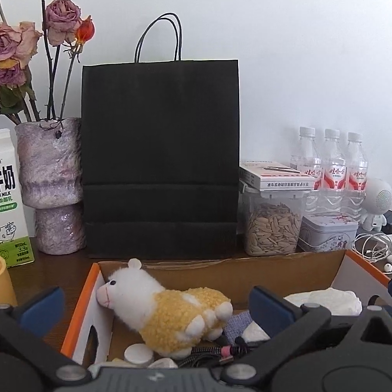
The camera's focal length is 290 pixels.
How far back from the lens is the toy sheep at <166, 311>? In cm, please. The camera is 23.5 centimeters from the toy sheep at <166, 311>.
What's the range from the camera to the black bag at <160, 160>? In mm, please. The black bag at <160, 160> sits about 450 millimeters away.
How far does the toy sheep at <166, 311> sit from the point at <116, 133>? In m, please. About 0.300 meters.
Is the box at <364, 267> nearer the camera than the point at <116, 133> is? yes
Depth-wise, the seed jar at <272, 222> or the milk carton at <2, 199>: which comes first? Closer: the milk carton
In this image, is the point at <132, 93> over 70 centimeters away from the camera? no
